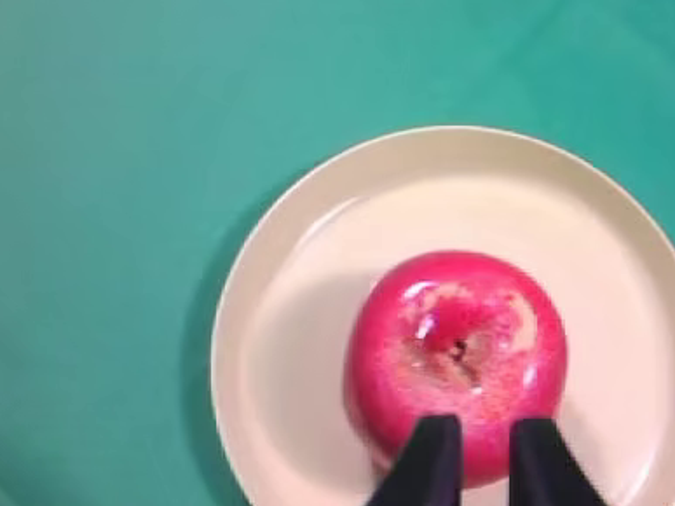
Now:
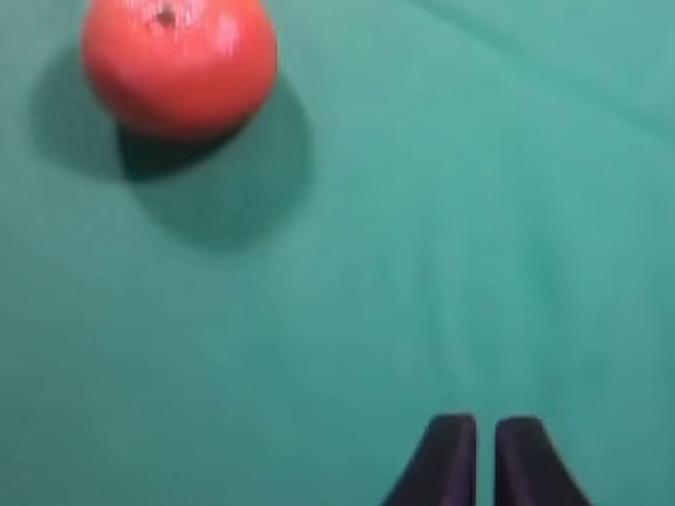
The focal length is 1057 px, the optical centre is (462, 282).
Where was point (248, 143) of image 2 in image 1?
out of view
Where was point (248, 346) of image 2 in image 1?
out of view
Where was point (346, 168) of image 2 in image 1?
out of view
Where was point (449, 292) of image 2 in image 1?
out of view
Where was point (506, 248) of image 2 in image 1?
out of view
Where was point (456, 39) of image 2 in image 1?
out of view
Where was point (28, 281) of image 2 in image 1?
out of view
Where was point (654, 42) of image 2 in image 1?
out of view
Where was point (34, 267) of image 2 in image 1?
out of view
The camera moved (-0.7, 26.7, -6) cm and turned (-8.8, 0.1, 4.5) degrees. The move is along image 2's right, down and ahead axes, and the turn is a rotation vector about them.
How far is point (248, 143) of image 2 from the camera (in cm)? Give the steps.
Same point in image 1: out of view, so can't triangulate
Estimated depth ~ 33.1 cm
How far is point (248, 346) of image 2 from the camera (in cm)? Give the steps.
Same point in image 1: out of view, so can't triangulate
Estimated depth ~ 31.6 cm
